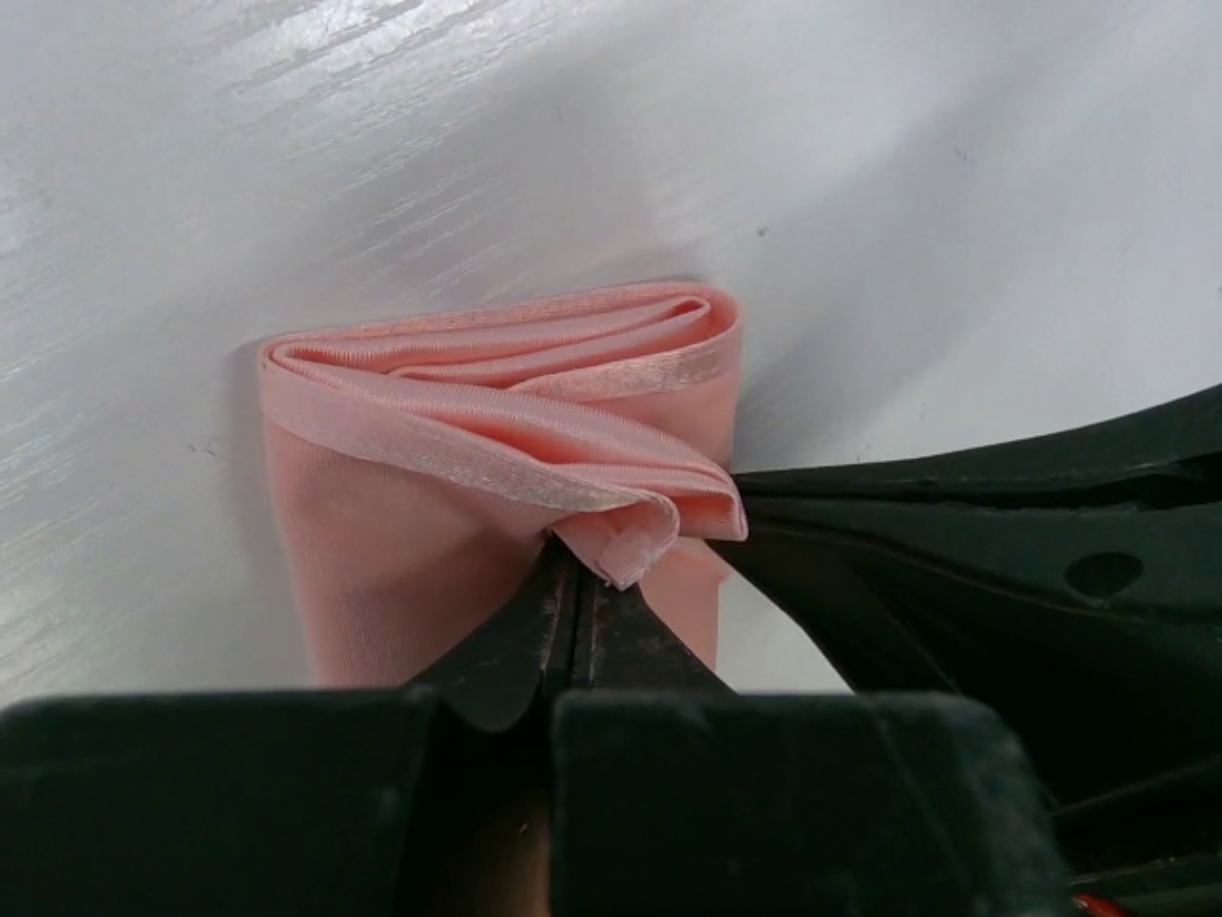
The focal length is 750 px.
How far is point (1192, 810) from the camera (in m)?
0.095
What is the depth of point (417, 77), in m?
0.107
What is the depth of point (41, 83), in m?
0.087
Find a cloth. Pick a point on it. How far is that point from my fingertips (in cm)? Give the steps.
Where the fingertips would meet: at (586, 550), depth ≈ 14.9 cm
Cloth: at (440, 440), depth ≈ 10.9 cm
Ahead = object depth − fingertip depth = 10.9 − 14.9 = -4.0 cm
Right of the fingertips ≈ -2.0 cm
Down from the fingertips ≈ -2.0 cm
Total distance = √(ahead² + right² + down²) = √((-4.0)² + (-2.0)² + (-2.0)²) = 4.9 cm
